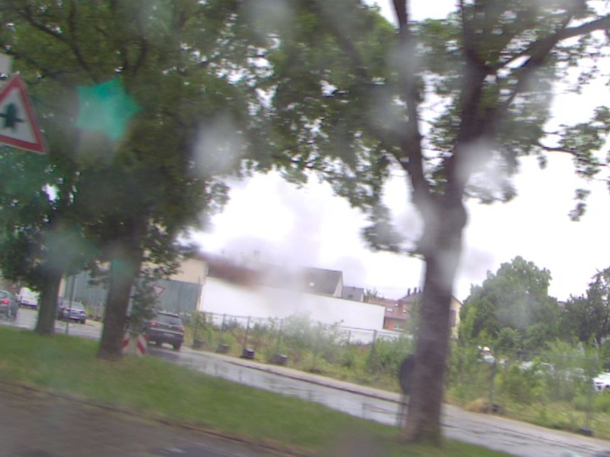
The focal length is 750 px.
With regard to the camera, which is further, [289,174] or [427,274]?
[289,174]

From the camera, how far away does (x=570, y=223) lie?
13.2m

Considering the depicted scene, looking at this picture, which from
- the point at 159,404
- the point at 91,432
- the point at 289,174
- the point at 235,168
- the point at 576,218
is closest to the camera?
the point at 91,432

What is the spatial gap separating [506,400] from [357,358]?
33360mm

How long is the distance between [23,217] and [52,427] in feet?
55.5

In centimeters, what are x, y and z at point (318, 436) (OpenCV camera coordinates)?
(15, 232, 864)

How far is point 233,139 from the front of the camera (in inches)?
583

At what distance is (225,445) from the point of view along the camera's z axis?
26.4ft

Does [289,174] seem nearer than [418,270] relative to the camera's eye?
No

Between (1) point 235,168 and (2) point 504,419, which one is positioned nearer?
(1) point 235,168

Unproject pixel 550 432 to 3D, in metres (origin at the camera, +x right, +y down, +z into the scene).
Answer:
(6.24, 4.97, 18.19)

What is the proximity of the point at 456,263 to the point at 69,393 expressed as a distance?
535 cm

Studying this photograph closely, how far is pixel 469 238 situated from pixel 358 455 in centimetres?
311

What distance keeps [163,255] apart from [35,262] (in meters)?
10.3

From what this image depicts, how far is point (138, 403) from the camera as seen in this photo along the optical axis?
9.78 meters

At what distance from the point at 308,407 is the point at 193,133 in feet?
16.4

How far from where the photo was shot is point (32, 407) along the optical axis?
30.1 feet

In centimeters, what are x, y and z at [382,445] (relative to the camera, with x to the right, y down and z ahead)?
(88, 240, 844)

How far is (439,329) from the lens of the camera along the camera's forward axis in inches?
357

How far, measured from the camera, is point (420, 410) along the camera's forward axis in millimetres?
8917

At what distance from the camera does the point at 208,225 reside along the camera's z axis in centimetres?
1486

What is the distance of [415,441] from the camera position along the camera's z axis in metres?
8.77

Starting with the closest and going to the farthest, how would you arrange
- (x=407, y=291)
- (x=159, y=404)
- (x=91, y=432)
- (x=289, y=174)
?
(x=91, y=432)
(x=407, y=291)
(x=159, y=404)
(x=289, y=174)
